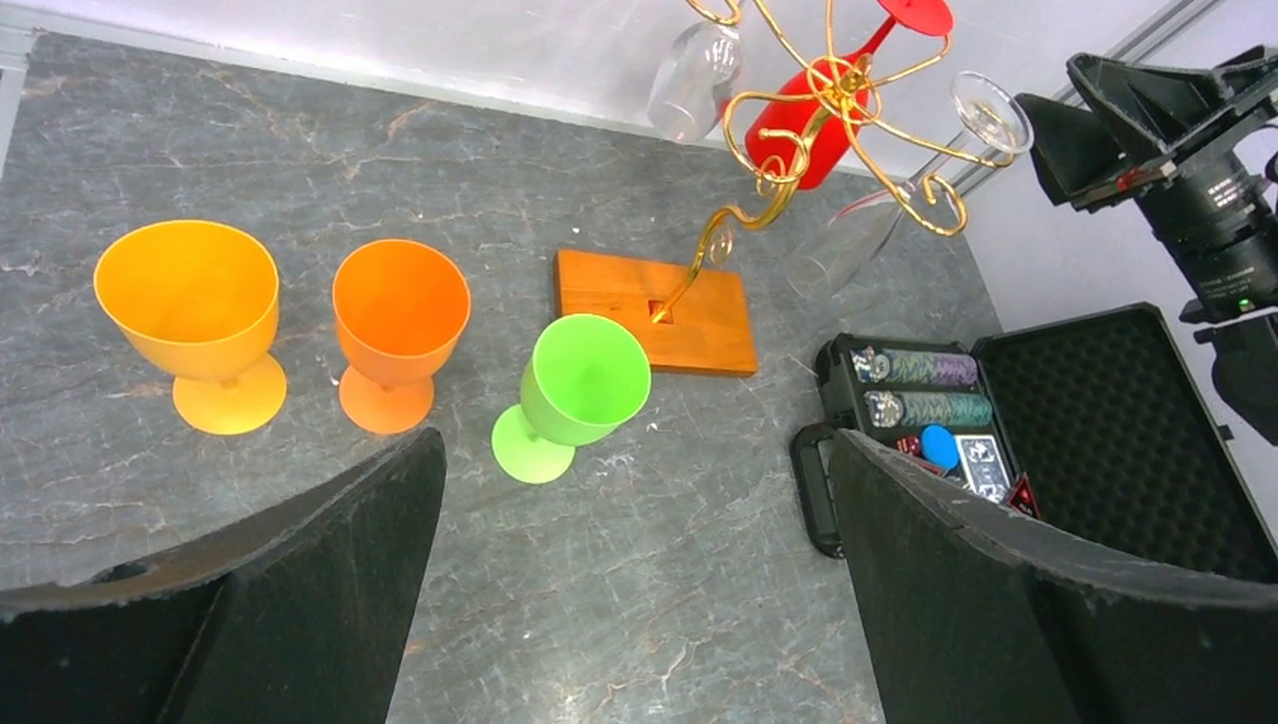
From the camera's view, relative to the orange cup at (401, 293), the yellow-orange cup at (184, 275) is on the left.
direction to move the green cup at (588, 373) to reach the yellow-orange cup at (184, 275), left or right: left
